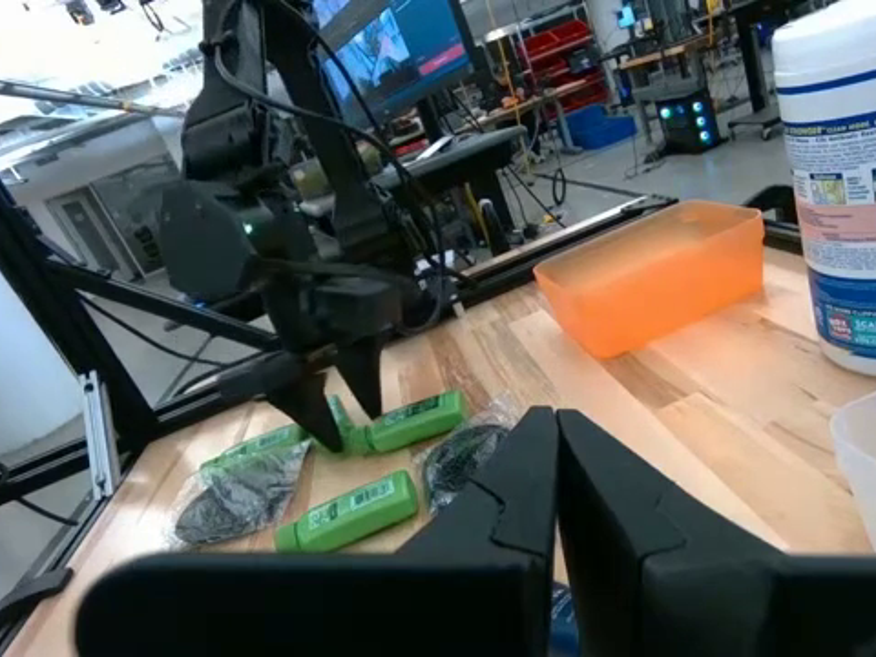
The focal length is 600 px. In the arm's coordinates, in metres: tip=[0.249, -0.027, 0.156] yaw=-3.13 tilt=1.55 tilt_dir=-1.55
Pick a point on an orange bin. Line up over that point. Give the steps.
Orange bin: at (670, 267)
Where the gripper would land: below the picture
Offset right in the picture ~ 0.095 m
Offset up in the picture ~ 0.363 m
Picture right, in the arm's axes = (cos(yaw), sin(yaw)) = (cos(-3.13), sin(-3.13)) = (-1.000, -0.012)
Picture up, in the arm's axes = (-sin(yaw), cos(yaw)) = (0.012, -1.000)
Move = offset right * picture right + offset up * picture up = 0.095 * (-1.000, -0.012) + 0.363 * (0.012, -1.000) = (-0.091, -0.364) m
Target = tip + move = (0.249, -0.027) + (-0.091, -0.364) = (0.158, -0.391) m
Distance to move = sqrt((-0.091)**2 + (-0.364)**2) = 0.375 m
Lined up before the move (within 0.02 m)? 0.375 >= 0.02, so no
